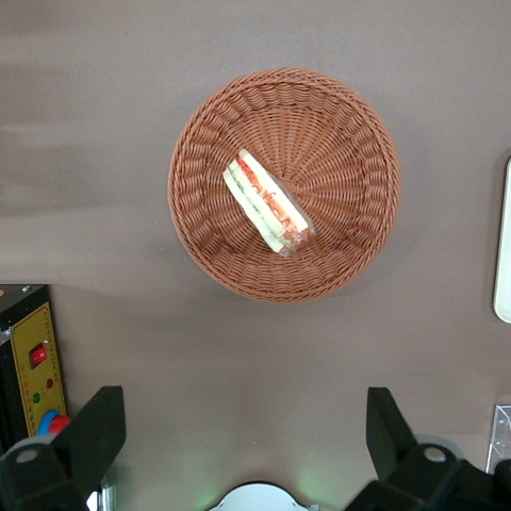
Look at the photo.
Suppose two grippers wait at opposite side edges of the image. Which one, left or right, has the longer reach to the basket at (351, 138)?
left
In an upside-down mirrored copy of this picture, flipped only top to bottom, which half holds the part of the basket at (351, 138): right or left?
right
